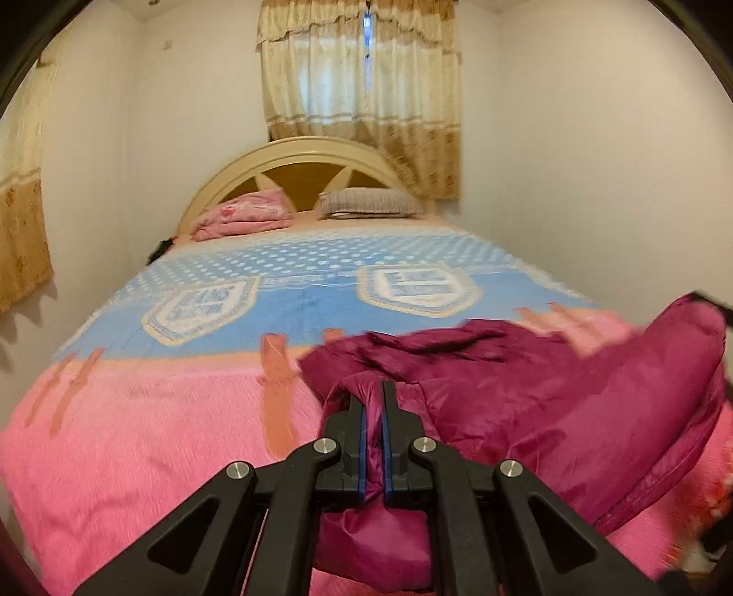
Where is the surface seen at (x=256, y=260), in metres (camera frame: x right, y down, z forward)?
(-0.408, -0.201, 0.945)

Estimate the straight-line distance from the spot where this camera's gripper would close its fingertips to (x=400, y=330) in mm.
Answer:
438

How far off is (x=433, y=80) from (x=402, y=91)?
25.8cm

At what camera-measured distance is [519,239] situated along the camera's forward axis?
1.892m

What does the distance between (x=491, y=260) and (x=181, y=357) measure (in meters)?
1.050

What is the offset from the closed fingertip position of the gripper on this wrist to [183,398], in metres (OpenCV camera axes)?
(-0.297, 0.096, 0.234)

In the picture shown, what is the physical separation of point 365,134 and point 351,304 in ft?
5.276

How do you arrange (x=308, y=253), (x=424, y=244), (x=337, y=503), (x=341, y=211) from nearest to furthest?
(x=337, y=503), (x=308, y=253), (x=424, y=244), (x=341, y=211)

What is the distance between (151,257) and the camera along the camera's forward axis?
146.1cm

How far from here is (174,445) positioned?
28.5cm

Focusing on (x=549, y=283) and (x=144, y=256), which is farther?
(x=144, y=256)

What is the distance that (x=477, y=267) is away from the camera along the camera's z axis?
927mm

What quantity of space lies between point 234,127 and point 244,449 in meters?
2.053

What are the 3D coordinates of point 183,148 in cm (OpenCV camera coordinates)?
(-134.8, -121.3, 144.7)

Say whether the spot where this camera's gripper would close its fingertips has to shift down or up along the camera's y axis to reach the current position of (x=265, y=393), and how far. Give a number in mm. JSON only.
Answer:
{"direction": "down", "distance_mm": 83}

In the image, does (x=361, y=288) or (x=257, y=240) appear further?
(x=257, y=240)

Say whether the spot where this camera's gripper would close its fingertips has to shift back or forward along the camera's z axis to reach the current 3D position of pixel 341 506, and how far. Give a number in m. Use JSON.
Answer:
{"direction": "back", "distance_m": 0.065}

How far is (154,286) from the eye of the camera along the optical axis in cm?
76.5

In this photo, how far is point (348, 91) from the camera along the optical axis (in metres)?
1.498

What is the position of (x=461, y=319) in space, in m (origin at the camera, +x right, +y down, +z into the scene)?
(0.204, 0.007, 0.607)

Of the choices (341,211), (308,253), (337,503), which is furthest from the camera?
(341,211)

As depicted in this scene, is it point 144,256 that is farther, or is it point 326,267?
point 144,256

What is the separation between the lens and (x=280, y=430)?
0.341 meters

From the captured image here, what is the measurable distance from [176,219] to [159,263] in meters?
0.968

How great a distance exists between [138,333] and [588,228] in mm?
2026

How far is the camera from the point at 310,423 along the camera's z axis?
35.5 cm

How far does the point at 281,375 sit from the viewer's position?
1.431 feet
